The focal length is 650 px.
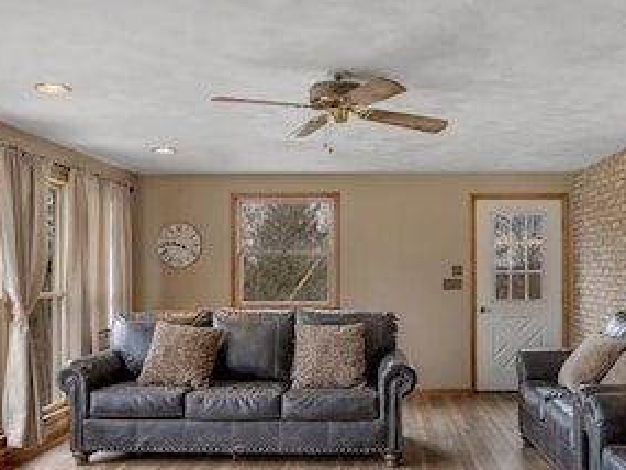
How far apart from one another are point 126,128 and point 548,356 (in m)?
3.47

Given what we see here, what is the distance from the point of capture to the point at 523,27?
271cm

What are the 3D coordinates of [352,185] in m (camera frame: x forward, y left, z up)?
(6.86, -0.43, 0.50)

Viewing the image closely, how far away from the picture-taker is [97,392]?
4664 millimetres

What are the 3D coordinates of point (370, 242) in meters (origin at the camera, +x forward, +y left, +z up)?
(6.82, -0.62, -0.09)

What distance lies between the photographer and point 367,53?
307 centimetres

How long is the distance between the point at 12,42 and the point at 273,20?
123cm

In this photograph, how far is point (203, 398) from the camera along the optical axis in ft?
14.9

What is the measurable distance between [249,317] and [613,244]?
3.20 m

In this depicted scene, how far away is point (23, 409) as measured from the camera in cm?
461

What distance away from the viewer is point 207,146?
5428 mm

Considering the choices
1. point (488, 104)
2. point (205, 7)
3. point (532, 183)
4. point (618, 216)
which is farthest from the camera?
point (532, 183)

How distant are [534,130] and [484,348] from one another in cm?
276

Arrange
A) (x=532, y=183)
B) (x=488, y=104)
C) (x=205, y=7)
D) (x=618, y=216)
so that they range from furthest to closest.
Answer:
(x=532, y=183), (x=618, y=216), (x=488, y=104), (x=205, y=7)

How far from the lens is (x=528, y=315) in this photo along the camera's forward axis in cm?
657

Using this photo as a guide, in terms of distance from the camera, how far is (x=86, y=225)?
5.88m

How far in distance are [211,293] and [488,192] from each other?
3.09 m

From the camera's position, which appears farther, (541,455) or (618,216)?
(618,216)

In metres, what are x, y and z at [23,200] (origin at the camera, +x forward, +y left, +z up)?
(4.81, 2.01, 0.23)

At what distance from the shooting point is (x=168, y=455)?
186 inches

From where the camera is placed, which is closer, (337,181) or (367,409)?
(367,409)

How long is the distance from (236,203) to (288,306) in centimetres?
122
